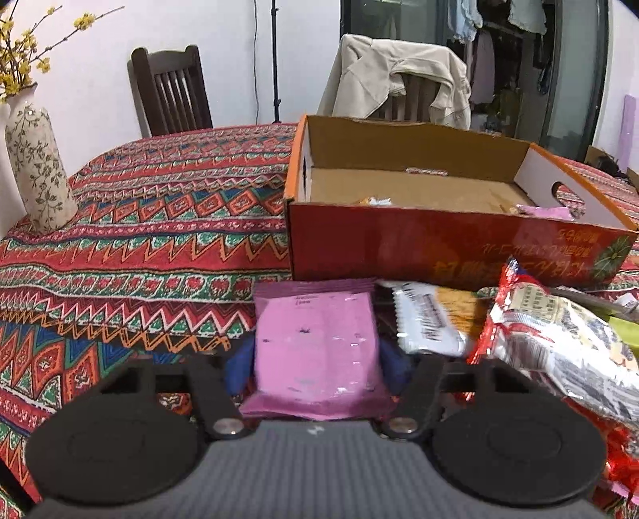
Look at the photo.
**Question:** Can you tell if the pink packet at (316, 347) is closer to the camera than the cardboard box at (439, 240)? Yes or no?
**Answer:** Yes.

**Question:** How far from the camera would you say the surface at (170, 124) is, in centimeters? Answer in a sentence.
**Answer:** The distance from the camera to the surface at (170, 124) is 70.5 centimeters.

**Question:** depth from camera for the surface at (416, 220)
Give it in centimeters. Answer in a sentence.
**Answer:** The surface at (416, 220) lies at roughly 15.4 centimeters from the camera.

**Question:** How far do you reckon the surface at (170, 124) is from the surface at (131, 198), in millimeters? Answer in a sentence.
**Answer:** A string stretched from the surface at (170, 124) to the surface at (131, 198) would measure 532 millimeters.

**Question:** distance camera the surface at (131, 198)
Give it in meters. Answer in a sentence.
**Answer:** The distance between the lens and the surface at (131, 198) is 0.317 meters.

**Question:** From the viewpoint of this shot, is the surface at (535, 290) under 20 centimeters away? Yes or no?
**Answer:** Yes.

